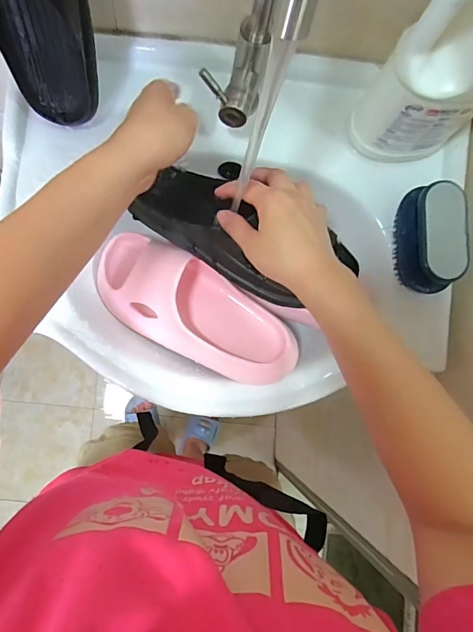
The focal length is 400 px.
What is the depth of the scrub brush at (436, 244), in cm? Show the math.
Edges: (432, 183), (432, 294)
True size across the line of sight ~ 11.7 cm
Size in the image = 294 - 183 = 111 px
Depth = focal length * true size / size in the image = 400 * 11.7 / 111 = 42.2 cm
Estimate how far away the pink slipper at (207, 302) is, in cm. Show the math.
Edges: (97, 260), (298, 360)
True size across the line of sight ~ 24.9 cm
Size in the image = sqrt((298 - 97)**2 + (360 - 260)**2) = 225 px
Depth = focal length * true size / size in the image = 400 * 24.9 / 225 = 44.3 cm
